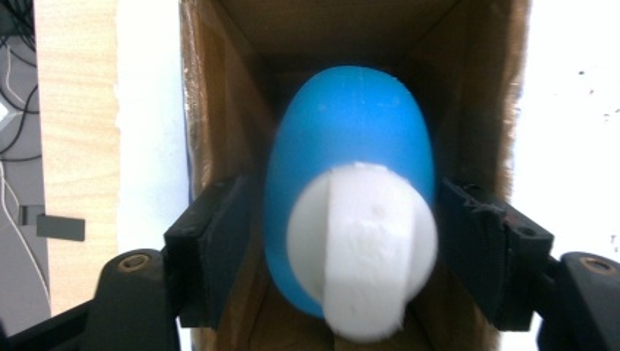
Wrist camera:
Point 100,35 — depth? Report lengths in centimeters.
27.3 centimeters
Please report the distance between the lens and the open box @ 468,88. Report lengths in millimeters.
114 millimeters
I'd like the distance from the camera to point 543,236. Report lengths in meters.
0.065 meters
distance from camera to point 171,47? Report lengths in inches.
10.3 inches
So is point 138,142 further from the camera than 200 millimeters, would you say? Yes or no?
yes
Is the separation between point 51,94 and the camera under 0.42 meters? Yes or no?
yes
